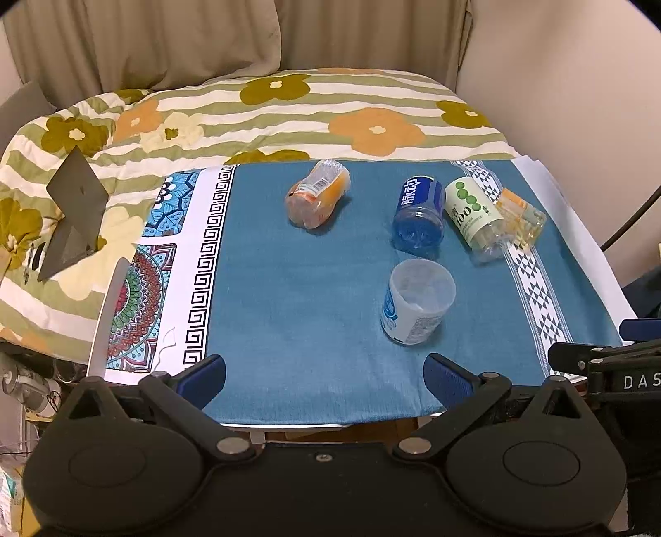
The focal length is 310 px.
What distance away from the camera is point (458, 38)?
1009 millimetres

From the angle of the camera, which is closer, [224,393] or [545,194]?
[224,393]

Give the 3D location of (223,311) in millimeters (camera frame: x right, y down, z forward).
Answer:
(-117, 28, 340)

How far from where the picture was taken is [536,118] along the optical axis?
81.3cm

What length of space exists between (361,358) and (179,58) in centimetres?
156.5

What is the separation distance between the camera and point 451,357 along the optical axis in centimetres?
31.2

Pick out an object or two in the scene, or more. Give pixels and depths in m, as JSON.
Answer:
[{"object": "white-and-blue label", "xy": [401, 320], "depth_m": 0.282}, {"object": "floral striped quilt", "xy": [289, 111], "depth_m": 0.905}, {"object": "dark folded stand", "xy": [74, 210], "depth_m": 0.542}, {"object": "blue cloth", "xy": [289, 298], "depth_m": 0.350}]

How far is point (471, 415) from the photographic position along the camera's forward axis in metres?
0.070

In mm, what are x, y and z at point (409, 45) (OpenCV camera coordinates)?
(423, -1217, 1153)

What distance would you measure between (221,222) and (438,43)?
152.7 centimetres

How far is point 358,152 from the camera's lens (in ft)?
2.625

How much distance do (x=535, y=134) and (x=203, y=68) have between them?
58.07 inches

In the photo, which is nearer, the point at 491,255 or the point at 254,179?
the point at 491,255

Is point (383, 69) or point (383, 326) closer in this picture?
point (383, 326)

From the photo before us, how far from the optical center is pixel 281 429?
0.273 meters

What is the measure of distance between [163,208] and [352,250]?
0.302 meters

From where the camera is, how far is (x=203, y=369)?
0.119m

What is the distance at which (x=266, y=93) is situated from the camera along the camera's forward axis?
96.6 centimetres
